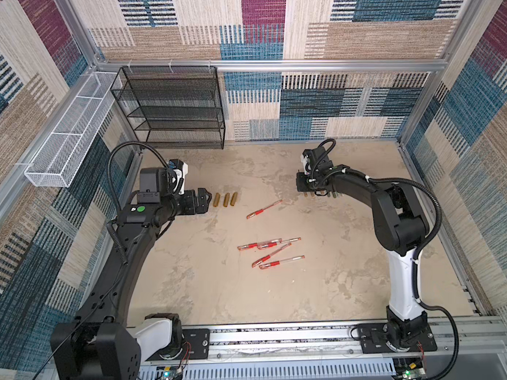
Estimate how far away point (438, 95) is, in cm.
102.3
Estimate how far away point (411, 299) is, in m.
0.626
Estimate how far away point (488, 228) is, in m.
0.811
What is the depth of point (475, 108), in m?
0.844
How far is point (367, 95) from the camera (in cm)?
109.7
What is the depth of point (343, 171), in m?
0.751
